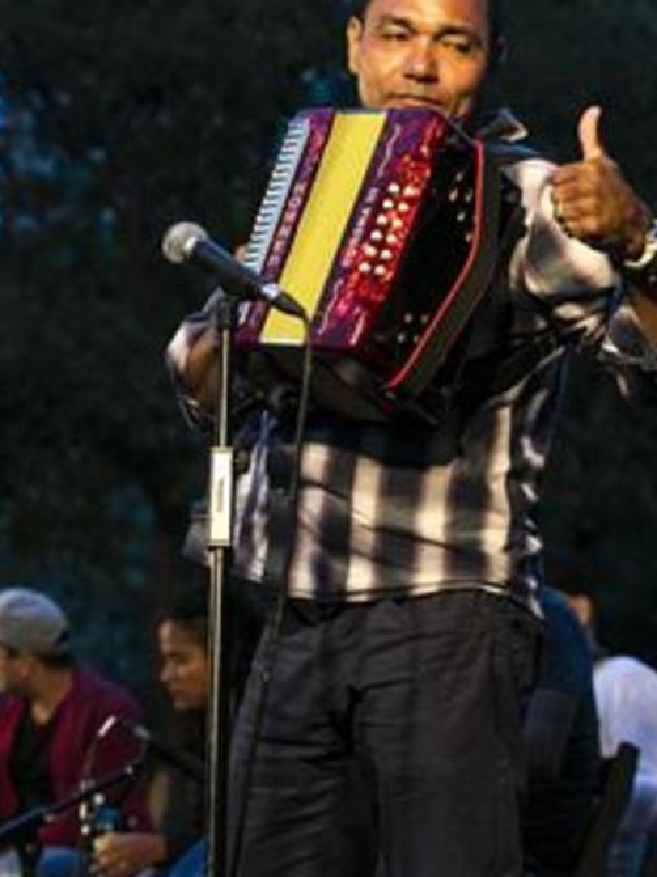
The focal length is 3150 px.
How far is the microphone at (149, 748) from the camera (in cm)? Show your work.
Edges: (94, 732), (205, 767)
Physical size across the line of sight ≈ 27.9 cm
Size in the image = √((205 - 94)² + (767 - 732)²) = 116 px
Distance from the camera = focal length · physical size / size in the image = 3150 · 27.9 / 116 = 757.6 cm
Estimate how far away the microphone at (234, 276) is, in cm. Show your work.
Edges: (161, 238), (308, 315)
Physical size across the line of sight ≈ 21.8 cm
Size in the image = √((308 - 161)² + (315 - 238)²) = 166 px
Distance from the camera = focal length · physical size / size in the image = 3150 · 21.8 / 166 = 413.7 cm
